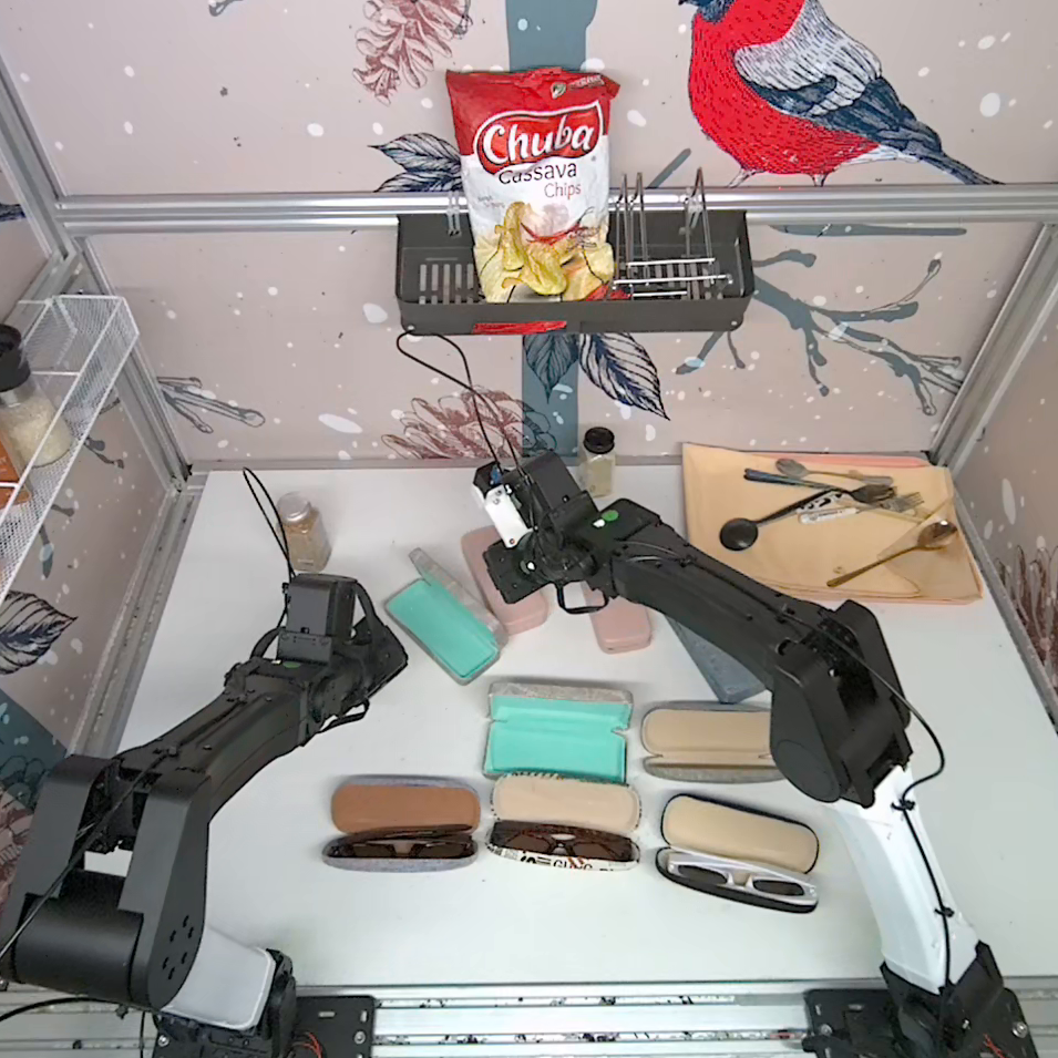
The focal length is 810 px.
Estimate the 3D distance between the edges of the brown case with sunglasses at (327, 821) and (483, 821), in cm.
17.1
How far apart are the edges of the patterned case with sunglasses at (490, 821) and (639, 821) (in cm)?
16.2
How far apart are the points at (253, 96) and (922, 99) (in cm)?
74.0
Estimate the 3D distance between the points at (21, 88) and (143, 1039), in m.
0.963
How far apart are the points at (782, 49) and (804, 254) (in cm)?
26.3
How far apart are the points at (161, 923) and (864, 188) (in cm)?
101.4
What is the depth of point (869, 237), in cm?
102.3
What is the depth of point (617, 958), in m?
0.810
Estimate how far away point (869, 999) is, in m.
0.759
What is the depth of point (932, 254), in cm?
104.8
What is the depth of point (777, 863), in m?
0.833
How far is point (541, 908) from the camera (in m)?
0.819
